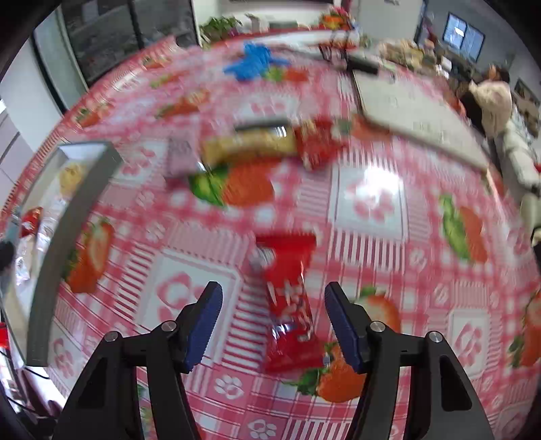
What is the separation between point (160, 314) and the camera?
12.9 centimetres

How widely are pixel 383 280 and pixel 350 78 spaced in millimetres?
359

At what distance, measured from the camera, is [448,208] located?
0.541 feet

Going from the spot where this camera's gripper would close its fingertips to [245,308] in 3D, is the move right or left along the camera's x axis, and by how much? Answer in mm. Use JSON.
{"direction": "left", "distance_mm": 19}

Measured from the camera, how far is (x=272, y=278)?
0.405 feet

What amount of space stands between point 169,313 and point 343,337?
117 mm

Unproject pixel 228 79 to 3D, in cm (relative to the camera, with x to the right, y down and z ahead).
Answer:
(-7.5, -25.7, 27.8)

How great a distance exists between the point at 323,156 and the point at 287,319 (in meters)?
0.133

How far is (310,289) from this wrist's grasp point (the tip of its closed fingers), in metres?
0.026

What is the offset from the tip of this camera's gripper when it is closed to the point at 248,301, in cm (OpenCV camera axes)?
(-1.7, 1.0, 0.5)

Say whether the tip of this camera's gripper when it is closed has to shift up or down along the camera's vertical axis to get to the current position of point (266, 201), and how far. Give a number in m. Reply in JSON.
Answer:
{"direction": "up", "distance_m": 0.061}

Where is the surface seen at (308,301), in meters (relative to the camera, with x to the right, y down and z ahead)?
(0.022, 0.042, 0.121)

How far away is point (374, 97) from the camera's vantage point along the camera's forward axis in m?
0.236

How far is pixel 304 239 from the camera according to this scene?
0.135 metres

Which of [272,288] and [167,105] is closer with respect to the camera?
[272,288]

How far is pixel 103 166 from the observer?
0.169 meters

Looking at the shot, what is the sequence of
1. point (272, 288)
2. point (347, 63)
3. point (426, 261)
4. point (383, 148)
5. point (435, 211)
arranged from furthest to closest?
point (347, 63), point (383, 148), point (435, 211), point (426, 261), point (272, 288)

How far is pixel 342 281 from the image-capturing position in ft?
0.457

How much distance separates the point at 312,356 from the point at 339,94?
325 mm

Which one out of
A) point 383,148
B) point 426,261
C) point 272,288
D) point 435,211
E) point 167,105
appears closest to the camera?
point 272,288

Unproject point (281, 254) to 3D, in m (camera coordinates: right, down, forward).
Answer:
(0.006, 0.014, 0.130)

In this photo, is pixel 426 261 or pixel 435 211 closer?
pixel 426 261

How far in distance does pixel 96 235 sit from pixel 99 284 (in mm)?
54

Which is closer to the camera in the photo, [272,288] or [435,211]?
[272,288]

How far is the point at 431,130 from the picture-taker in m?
0.210

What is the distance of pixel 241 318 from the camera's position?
0.129m

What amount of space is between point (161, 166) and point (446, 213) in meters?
0.305
